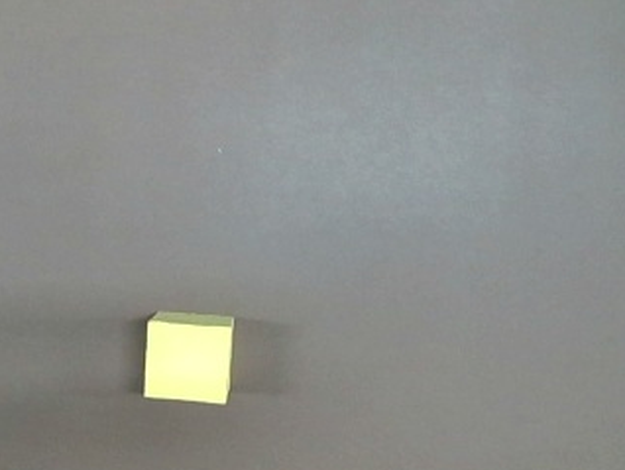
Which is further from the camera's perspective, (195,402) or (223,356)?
(195,402)

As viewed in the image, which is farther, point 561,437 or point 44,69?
point 561,437

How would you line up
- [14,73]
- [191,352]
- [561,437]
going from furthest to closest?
1. [561,437]
2. [14,73]
3. [191,352]

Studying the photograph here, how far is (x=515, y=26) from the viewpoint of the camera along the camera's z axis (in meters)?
0.632

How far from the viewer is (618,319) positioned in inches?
25.44

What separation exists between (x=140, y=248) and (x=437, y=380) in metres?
0.269

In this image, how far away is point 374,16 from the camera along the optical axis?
0.624 meters

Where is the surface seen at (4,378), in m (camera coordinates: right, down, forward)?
(-0.257, 0.120, 0.616)

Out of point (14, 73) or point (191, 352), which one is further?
point (14, 73)

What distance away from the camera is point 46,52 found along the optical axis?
1.994 feet

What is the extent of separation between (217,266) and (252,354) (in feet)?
0.260

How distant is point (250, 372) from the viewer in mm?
629

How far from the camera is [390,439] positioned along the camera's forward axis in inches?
25.15

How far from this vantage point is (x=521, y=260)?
64.0cm

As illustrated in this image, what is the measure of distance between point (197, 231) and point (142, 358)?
0.380 ft

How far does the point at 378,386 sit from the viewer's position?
63.6 cm

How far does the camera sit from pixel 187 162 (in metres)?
0.619

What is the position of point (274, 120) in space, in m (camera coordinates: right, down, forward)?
(-0.032, -0.093, 0.623)

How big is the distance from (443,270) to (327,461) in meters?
0.186

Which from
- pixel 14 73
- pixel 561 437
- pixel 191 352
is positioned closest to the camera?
pixel 191 352

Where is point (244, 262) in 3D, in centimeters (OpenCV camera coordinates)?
(-5.6, 2.3, 62.5)

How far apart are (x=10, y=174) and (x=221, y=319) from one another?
211 mm

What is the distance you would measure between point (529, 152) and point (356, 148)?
14.1 centimetres
